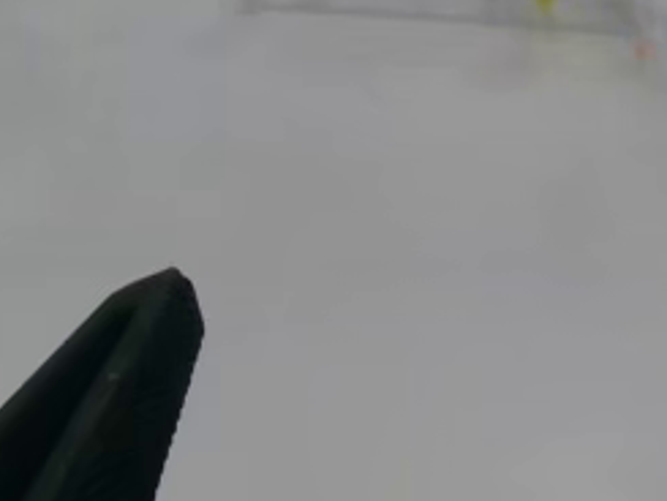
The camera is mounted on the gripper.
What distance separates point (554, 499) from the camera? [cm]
Approx. 26.0cm

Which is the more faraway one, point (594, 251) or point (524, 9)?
Point (524, 9)

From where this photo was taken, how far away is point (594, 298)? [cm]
Approx. 33.2cm

